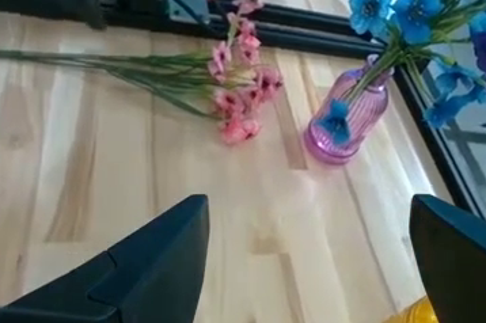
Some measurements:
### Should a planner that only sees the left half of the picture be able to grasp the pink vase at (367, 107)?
no

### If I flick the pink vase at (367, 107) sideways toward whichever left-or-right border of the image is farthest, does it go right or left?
left

